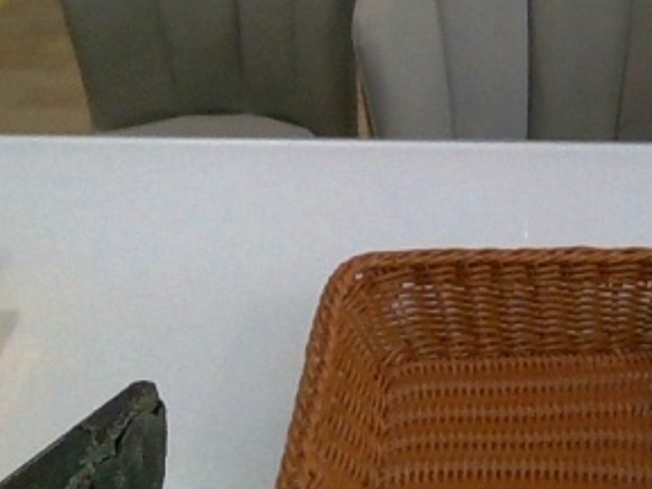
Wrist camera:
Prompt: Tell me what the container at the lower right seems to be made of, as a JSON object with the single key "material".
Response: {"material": "wicker-like woven strands"}

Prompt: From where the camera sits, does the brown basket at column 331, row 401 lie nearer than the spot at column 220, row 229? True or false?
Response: true

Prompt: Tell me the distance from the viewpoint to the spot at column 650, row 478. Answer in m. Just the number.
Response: 0.471

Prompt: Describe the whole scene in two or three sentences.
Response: An empty-looking brown basket sits on a white tabletop, partly cut off at the right and bottom of the view. Greyish upholstered chairs stand behind the table, and a dark, worn gripper finger pokes in at the lower left.

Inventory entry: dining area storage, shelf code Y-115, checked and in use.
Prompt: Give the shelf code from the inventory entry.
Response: Y-115

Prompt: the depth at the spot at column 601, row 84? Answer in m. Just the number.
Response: 1.084

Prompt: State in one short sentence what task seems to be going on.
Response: The gripper may be about to put something into the basket or take hold of it, but the photo doesn't settle which.

